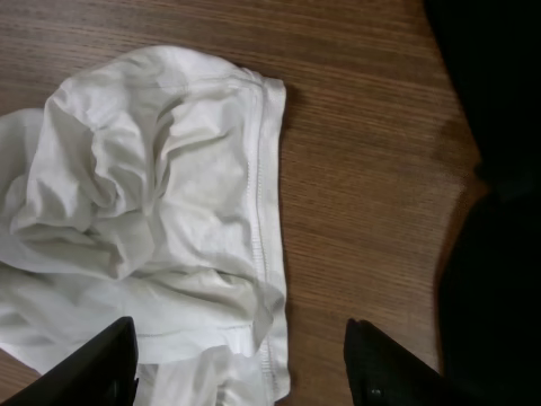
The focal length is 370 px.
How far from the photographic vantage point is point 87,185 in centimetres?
22.5

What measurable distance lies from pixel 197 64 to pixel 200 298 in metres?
0.145

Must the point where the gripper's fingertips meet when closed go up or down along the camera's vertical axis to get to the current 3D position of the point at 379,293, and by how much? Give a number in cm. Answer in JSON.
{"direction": "down", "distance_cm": 2.3}

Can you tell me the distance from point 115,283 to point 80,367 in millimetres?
197

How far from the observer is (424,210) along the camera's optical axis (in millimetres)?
220

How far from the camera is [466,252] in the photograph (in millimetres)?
217

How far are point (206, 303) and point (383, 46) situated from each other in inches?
7.22

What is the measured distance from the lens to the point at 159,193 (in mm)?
234

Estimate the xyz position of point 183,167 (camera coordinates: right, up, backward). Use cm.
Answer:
(-5.5, 2.2, -22.9)

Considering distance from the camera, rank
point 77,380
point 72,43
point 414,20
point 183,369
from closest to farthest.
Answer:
point 77,380, point 414,20, point 72,43, point 183,369

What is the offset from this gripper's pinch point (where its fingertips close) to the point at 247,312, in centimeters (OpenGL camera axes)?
(-0.9, -3.4, -13.4)

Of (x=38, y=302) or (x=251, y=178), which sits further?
(x=38, y=302)

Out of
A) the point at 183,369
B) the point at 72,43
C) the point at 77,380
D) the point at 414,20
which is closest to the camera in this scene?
the point at 77,380

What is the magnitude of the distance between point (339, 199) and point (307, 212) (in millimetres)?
22

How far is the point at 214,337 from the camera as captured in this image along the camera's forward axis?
0.232 metres

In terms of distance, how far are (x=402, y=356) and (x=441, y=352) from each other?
198mm

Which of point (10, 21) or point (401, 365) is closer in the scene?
point (401, 365)

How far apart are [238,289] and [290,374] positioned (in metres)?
0.080

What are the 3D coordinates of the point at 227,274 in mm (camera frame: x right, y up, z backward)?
(-29, -47, -242)

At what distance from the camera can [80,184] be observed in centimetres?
22.2

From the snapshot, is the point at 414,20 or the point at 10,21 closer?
the point at 414,20

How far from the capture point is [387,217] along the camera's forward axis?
224 mm

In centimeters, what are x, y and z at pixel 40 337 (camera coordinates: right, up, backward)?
(-17.6, -10.3, -26.8)

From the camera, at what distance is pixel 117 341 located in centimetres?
7.8

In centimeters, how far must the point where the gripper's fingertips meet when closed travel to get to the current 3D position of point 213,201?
14.4

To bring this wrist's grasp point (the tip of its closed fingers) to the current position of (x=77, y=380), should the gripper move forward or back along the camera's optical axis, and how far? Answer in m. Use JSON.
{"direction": "back", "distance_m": 0.035}

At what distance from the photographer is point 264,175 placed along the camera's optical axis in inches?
8.87
